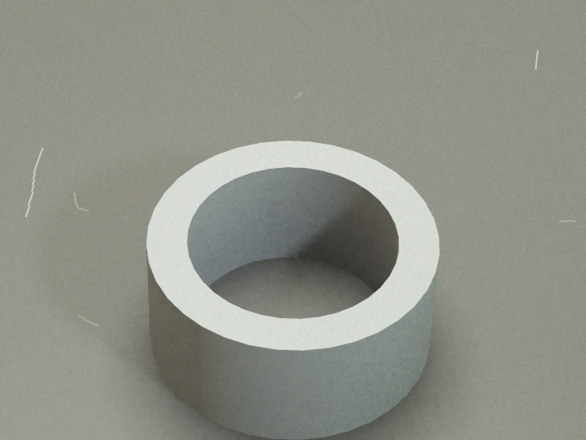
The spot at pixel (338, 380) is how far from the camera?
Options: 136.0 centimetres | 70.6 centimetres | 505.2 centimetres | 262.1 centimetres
70.6 centimetres
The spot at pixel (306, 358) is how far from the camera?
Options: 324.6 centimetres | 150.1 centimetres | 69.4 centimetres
69.4 centimetres
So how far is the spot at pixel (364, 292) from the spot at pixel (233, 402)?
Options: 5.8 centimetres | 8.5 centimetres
8.5 centimetres
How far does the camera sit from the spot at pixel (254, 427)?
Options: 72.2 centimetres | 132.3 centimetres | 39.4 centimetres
72.2 centimetres
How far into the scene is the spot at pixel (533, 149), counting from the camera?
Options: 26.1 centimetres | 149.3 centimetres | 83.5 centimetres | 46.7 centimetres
83.5 centimetres
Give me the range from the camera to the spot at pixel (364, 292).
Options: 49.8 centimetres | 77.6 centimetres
77.6 centimetres
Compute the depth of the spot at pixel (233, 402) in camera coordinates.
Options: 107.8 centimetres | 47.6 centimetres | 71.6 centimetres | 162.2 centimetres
71.6 centimetres
